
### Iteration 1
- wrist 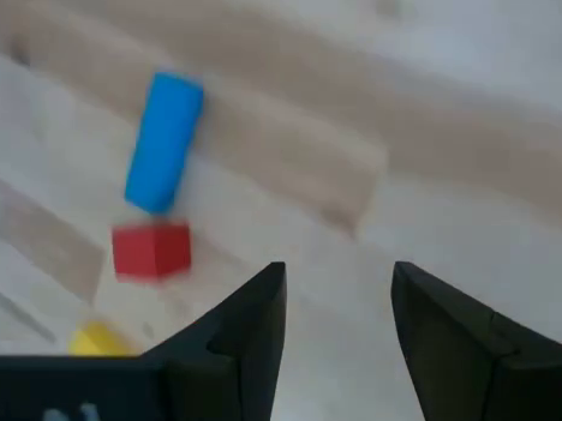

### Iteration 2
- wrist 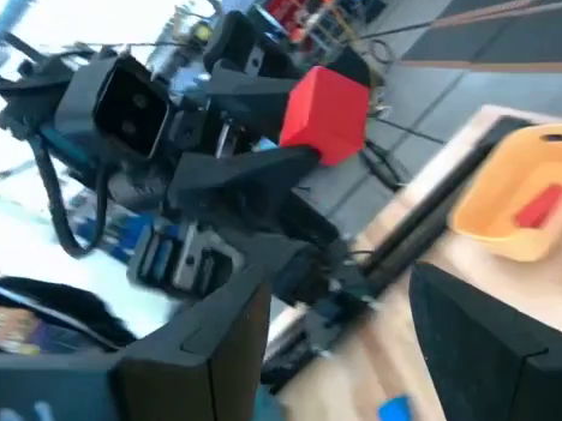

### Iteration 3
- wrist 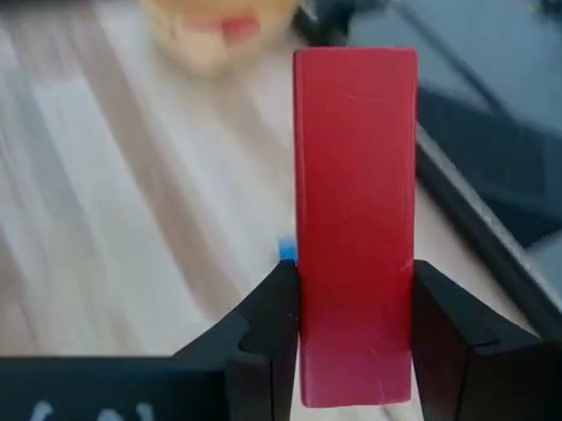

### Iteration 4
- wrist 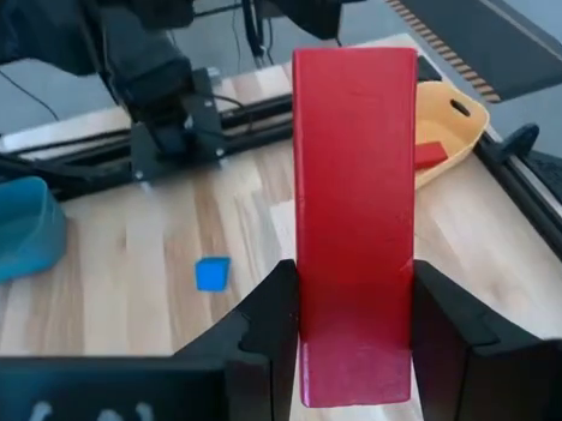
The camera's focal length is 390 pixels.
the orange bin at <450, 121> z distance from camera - 49.3 cm
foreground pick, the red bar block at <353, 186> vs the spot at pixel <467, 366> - The spot at pixel <467, 366>
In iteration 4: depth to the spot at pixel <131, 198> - 51.9 cm
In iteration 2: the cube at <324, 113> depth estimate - 16.8 cm
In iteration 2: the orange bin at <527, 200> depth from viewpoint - 45.0 cm
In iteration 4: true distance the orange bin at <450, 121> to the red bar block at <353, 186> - 46.0 cm
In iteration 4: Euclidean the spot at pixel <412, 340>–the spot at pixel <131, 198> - 49.3 cm
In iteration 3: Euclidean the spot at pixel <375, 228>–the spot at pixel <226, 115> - 28.6 cm
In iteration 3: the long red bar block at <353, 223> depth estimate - 9.6 cm
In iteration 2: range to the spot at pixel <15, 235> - 335.3 cm
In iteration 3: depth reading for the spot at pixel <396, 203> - 9.5 cm
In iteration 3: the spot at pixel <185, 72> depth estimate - 37.3 cm
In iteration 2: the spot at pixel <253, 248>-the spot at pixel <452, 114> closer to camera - The spot at pixel <253, 248>
